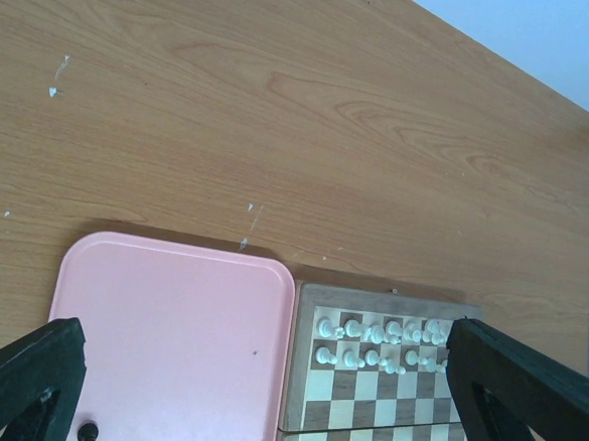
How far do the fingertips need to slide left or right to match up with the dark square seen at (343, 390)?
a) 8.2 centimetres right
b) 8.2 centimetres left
a
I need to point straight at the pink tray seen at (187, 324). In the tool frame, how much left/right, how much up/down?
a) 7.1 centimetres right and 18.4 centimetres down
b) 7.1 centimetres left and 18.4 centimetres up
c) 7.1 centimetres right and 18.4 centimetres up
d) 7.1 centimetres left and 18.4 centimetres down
d
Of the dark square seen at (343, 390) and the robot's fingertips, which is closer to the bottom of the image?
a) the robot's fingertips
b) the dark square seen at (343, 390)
b
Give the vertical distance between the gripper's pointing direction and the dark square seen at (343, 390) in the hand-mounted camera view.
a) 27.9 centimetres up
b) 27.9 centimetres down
b
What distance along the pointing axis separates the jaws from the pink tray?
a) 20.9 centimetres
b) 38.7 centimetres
a
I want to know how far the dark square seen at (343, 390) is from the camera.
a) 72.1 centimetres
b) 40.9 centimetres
b
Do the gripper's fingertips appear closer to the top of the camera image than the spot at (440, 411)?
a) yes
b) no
a
